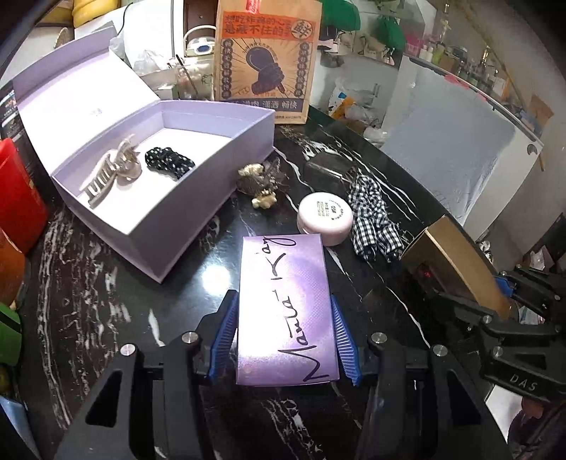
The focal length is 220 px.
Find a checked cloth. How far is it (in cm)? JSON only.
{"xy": [375, 219], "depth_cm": 18.9}
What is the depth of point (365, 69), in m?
1.573
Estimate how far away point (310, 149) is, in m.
0.289
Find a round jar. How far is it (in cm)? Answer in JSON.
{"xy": [326, 217], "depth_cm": 17.8}
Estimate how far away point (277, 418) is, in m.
0.104
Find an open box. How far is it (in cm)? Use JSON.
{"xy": [169, 197], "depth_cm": 13.5}
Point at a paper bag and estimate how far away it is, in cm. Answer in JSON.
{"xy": [265, 60], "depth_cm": 24.0}
